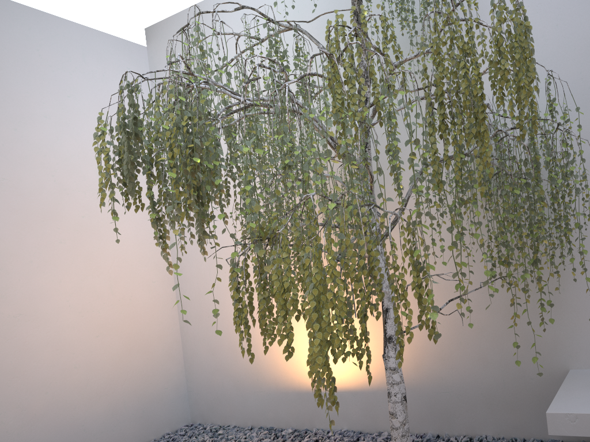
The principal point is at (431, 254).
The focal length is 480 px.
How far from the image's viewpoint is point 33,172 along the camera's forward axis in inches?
128

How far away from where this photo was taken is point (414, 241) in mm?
1690

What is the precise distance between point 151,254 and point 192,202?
2.57 meters

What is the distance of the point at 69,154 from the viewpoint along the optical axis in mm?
3470

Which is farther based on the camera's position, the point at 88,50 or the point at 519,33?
the point at 88,50

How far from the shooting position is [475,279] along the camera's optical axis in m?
2.99

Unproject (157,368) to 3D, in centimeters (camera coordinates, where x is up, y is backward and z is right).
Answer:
(-93, -390, -219)

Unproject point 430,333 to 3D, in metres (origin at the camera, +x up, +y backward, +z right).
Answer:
(-0.27, -1.65, 0.00)

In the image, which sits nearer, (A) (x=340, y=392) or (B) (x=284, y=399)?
(A) (x=340, y=392)

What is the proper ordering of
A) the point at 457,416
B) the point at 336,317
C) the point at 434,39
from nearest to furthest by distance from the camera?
1. the point at 336,317
2. the point at 434,39
3. the point at 457,416

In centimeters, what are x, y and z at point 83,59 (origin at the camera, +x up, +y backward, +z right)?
(145, -362, -263)

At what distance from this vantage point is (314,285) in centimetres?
145

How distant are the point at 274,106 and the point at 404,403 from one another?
5.42ft

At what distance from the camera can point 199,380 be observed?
405 centimetres

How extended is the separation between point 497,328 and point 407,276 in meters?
0.69

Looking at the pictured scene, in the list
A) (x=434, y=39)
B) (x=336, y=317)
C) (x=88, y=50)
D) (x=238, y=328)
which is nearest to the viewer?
(x=336, y=317)

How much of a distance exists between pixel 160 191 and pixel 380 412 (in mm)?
2027

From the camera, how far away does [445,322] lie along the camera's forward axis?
308 centimetres

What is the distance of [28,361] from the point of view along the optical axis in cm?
312

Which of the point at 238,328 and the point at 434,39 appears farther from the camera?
the point at 238,328

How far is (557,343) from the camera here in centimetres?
280

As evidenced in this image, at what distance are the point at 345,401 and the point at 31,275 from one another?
7.37 feet

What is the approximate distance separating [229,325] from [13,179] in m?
1.70
